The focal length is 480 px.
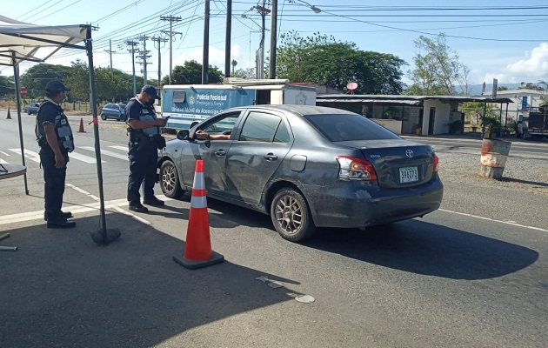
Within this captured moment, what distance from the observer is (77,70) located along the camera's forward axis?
60.6 m

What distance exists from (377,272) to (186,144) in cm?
378

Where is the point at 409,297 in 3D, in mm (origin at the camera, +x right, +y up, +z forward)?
(1157, -1053, 4117)

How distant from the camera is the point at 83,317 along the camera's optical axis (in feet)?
12.0

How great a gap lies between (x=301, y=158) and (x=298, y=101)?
1465cm

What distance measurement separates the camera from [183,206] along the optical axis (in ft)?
24.0

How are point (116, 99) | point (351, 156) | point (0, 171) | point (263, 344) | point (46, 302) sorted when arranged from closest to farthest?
point (263, 344), point (46, 302), point (351, 156), point (0, 171), point (116, 99)

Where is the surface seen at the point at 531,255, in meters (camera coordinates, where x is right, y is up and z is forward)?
(2.86, -0.91, 5.36)

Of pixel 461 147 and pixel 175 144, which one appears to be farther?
pixel 461 147

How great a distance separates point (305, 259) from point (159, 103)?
25.2 meters

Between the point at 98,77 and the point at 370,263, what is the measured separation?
207ft

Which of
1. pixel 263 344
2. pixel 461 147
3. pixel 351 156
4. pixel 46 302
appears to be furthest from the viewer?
pixel 461 147

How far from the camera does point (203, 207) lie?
4.86m

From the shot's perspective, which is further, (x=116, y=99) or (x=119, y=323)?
(x=116, y=99)

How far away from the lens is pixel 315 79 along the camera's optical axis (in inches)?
2055

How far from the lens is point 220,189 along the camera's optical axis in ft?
21.6

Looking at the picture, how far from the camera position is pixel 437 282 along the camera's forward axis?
176 inches

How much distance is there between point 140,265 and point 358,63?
4988 cm

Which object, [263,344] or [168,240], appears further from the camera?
[168,240]

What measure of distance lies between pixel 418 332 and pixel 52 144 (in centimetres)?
461

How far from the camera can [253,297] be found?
158 inches

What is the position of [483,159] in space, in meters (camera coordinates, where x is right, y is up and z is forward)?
(5.07, 0.35, 11.68)

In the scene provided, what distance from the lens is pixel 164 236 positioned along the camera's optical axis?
577cm
